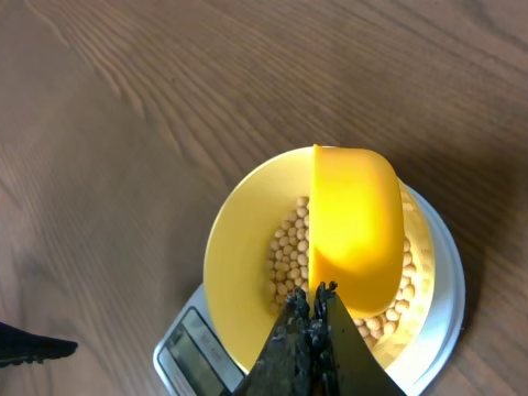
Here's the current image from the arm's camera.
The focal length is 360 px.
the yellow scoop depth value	11.3 centimetres
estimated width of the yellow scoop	3.1 centimetres
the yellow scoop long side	5.8 centimetres
